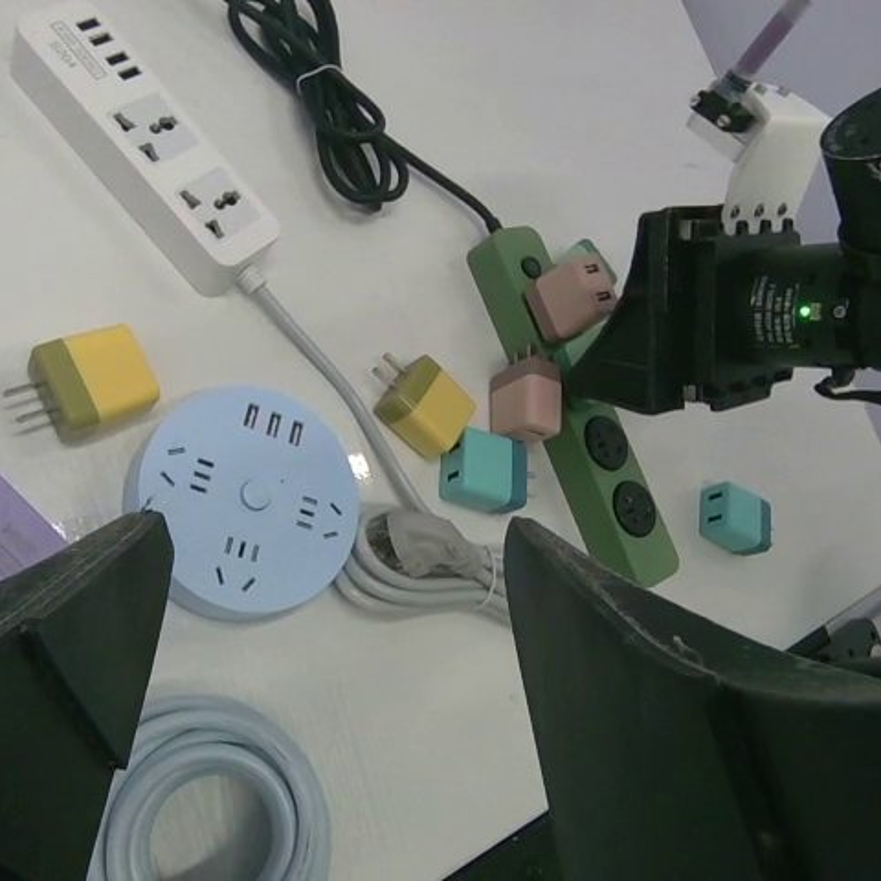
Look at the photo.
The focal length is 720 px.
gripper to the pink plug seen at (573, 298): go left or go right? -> Right
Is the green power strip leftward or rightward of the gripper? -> Right
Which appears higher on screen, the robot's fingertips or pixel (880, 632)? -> The robot's fingertips
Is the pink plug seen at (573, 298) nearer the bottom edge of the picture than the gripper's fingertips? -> No
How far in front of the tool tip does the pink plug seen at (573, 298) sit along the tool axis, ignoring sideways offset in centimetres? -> 25.6 cm
